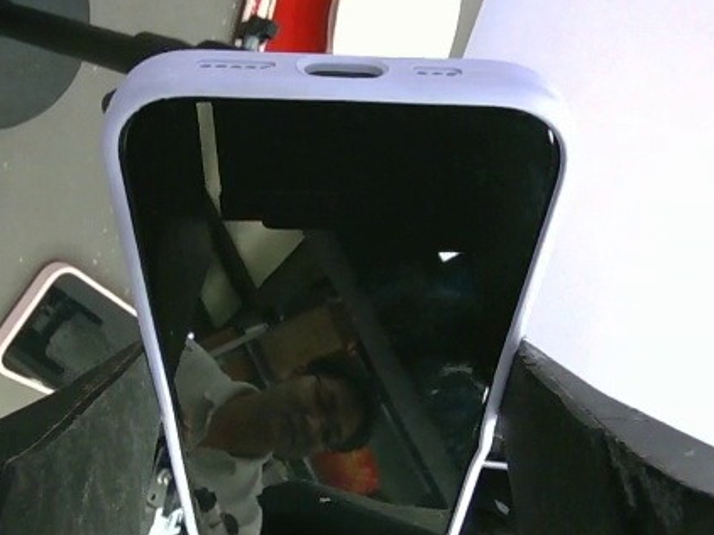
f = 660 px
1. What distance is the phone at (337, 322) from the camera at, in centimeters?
12.4
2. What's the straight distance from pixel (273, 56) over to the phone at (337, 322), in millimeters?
50
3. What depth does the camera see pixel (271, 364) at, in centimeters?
13.1
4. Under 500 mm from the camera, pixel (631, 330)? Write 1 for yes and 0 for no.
0
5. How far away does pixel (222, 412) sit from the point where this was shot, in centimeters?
13.9
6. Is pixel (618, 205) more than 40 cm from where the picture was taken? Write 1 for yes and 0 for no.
1
